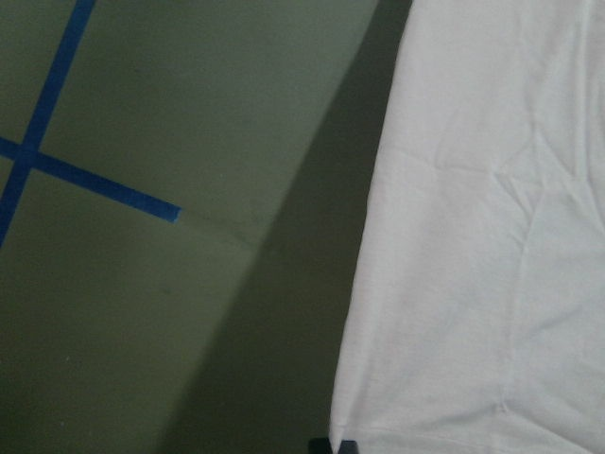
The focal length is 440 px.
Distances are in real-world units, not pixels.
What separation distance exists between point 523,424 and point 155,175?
0.26 m

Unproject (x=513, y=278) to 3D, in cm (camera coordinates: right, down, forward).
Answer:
(12.1, 2.8, 25.2)

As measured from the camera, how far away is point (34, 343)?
264 mm

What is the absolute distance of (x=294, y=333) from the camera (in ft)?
0.89

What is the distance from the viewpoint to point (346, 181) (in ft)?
0.87

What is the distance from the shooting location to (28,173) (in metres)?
0.26

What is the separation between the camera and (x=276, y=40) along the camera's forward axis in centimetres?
26.1

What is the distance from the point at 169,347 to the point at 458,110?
223mm

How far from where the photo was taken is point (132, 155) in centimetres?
26.2

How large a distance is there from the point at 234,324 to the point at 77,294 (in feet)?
0.32

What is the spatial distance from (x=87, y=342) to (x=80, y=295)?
0.095 feet

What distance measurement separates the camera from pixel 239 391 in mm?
271

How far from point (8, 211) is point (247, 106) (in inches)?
6.07

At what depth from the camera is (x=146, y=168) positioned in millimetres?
262

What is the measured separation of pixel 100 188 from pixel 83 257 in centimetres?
4.3

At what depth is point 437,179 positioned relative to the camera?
0.808 ft

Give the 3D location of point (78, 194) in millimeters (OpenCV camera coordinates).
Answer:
(-133, -21, 261)

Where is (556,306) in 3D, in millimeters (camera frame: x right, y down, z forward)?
(148, 45, 256)
